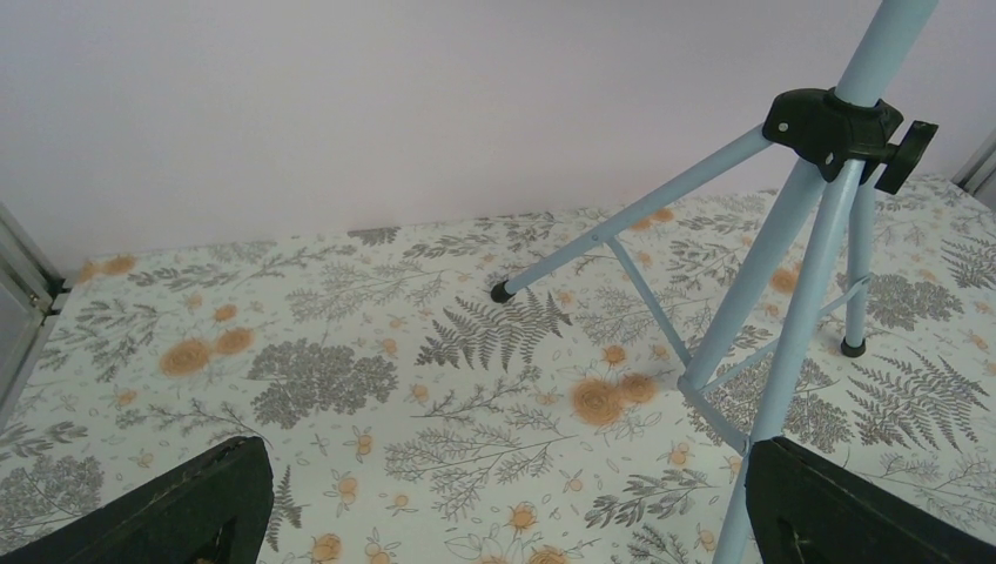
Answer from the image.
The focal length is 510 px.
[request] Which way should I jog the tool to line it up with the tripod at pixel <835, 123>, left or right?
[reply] Right
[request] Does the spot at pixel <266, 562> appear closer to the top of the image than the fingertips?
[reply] No
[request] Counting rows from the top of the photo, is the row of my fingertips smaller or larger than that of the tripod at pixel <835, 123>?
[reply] Larger
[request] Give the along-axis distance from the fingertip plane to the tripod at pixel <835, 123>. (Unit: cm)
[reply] 17.7 cm
